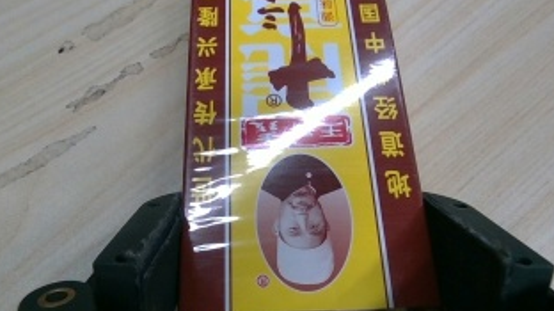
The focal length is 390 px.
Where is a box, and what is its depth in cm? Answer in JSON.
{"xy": [308, 265], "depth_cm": 8.1}
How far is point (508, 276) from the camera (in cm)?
6.4
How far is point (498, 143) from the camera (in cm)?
12.7
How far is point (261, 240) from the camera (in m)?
0.08
